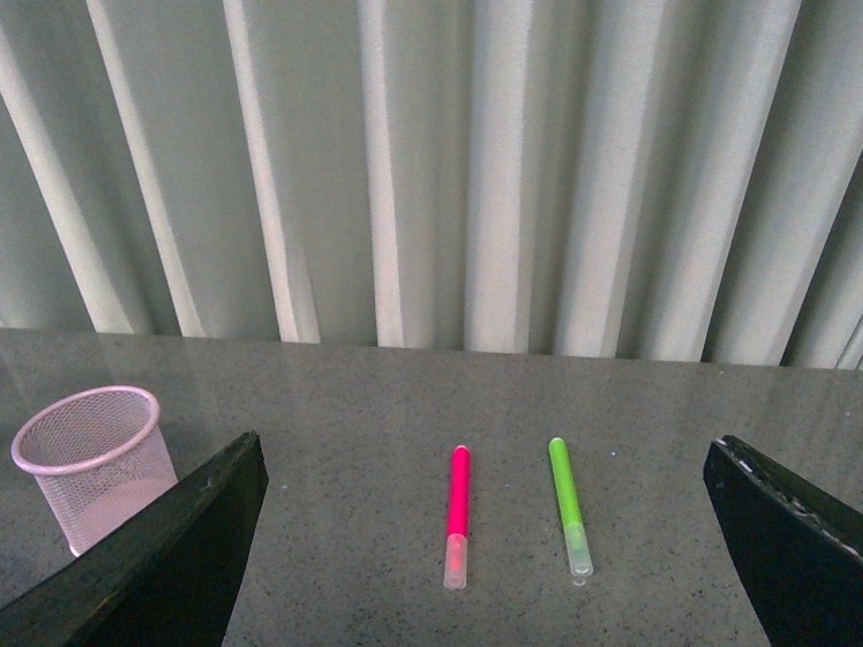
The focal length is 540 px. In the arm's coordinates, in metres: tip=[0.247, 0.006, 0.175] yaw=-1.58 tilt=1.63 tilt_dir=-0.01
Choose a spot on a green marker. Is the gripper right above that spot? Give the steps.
Green marker: pixel (568, 504)
Going straight down, the gripper lands: below the picture
Offset right in the picture ≈ 0.093 m
Offset up in the picture ≈ 0.239 m
Picture right, in the arm's axes = (cos(yaw), sin(yaw)) = (cos(-1.58), sin(-1.58)) = (-0.009, -1.000)
Picture up, in the arm's axes = (-sin(yaw), cos(yaw)) = (1.000, -0.009)
Move = offset right * picture right + offset up * picture up = 0.093 * (-0.009, -1.000) + 0.239 * (1.000, -0.009) = (0.238, -0.095) m
New position = tip + move = (0.247, 0.006) + (0.238, -0.095) = (0.485, -0.089) m
Length of the move = sqrt(0.238^2 + (-0.095)^2) = 0.256 m
Lined up (within 0.02 m)? 0.256 >= 0.02, so no
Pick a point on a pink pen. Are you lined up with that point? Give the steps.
Pink pen: pixel (459, 515)
Going straight down, the gripper lands: below the picture
Offset right in the picture ≈ 0.006 m
Offset up in the picture ≈ 0.230 m
Picture right, in the arm's axes = (cos(yaw), sin(yaw)) = (cos(-1.58), sin(-1.58)) = (-0.009, -1.000)
Picture up, in the arm's axes = (-sin(yaw), cos(yaw)) = (1.000, -0.009)
Move = offset right * picture right + offset up * picture up = 0.006 * (-0.009, -1.000) + 0.230 * (1.000, -0.009) = (0.230, -0.008) m
New position = tip + move = (0.247, 0.006) + (0.230, -0.008) = (0.477, -0.002) m
Length of the move = sqrt(0.230^2 + (-0.008)^2) = 0.230 m
Lined up (within 0.02 m)? 0.230 >= 0.02, so no
